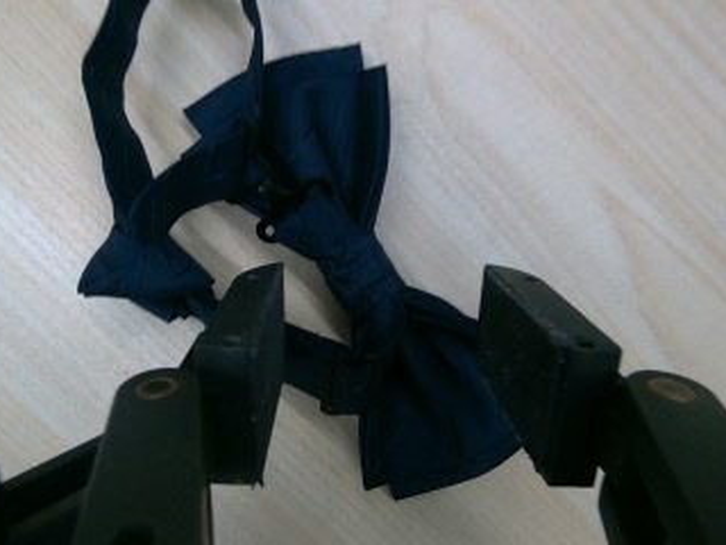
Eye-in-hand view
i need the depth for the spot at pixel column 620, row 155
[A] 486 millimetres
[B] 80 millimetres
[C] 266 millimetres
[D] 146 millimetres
[D] 146 millimetres
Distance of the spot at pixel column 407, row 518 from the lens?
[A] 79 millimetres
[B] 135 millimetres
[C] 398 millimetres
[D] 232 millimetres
[B] 135 millimetres
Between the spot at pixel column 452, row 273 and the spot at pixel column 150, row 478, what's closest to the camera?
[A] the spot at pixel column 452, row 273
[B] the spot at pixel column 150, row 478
[B] the spot at pixel column 150, row 478
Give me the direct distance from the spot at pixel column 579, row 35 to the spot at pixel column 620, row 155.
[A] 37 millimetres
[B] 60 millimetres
[A] 37 millimetres
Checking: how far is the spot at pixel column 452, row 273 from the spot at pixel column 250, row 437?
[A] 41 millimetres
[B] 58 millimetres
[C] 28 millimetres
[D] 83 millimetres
[D] 83 millimetres
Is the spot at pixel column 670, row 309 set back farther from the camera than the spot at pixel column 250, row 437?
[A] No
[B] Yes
[B] Yes
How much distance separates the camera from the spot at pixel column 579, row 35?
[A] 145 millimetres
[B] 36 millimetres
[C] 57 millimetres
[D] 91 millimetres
[A] 145 millimetres
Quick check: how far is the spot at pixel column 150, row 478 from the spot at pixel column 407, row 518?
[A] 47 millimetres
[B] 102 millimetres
[B] 102 millimetres
